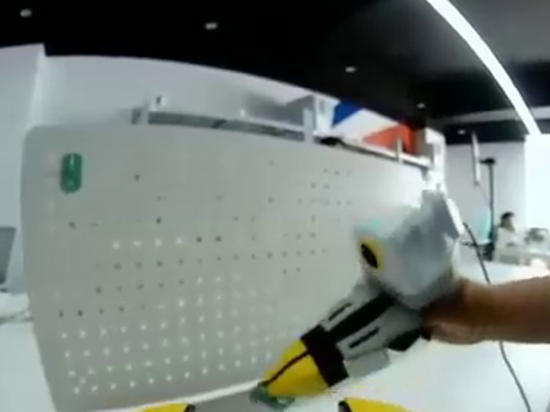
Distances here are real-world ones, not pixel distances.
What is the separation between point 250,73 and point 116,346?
323.2 centimetres

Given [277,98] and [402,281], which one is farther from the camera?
[277,98]

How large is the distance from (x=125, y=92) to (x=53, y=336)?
278.7 cm

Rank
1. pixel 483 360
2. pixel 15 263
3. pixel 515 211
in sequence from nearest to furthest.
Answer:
pixel 483 360
pixel 15 263
pixel 515 211

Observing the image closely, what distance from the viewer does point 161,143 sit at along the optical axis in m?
0.35

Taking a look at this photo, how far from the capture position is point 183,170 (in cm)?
36.7

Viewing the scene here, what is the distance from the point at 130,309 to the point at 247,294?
16.0 cm

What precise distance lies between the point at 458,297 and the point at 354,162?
13.59 inches

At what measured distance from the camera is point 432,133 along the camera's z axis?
4.76 m

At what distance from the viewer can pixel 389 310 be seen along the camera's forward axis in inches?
8.66

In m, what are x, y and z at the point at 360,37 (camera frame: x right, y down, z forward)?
(0.812, -1.642, 2.586)

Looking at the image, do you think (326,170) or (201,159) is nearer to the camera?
(201,159)

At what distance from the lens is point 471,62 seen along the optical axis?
9.044 feet

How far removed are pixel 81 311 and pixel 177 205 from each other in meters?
0.17

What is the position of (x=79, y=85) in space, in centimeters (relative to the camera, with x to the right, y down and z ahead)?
(-172.3, -117.8, 227.2)

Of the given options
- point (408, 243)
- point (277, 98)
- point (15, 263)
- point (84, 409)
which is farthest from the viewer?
point (277, 98)

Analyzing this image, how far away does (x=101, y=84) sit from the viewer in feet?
7.83

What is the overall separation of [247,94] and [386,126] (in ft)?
7.70

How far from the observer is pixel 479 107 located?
12.450 ft

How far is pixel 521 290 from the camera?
0.20 m

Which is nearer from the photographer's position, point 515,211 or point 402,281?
point 402,281

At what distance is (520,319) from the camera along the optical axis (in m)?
0.19

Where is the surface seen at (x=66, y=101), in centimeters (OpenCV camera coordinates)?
(-181.2, -102.1, 221.3)
